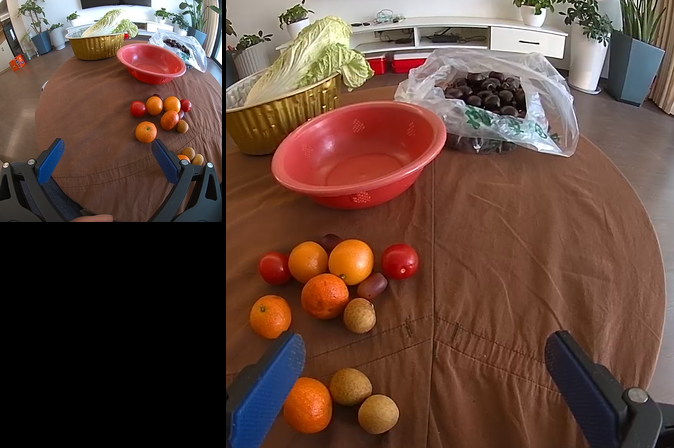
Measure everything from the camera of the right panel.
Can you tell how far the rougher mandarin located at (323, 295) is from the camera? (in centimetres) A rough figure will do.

about 19 centimetres

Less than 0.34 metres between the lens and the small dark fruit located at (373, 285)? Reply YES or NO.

YES

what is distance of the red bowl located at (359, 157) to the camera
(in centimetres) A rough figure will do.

about 37 centimetres

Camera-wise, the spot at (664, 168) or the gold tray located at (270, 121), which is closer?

the gold tray located at (270, 121)

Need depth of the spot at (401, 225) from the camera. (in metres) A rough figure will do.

about 0.28 metres

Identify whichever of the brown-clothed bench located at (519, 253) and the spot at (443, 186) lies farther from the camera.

the spot at (443, 186)

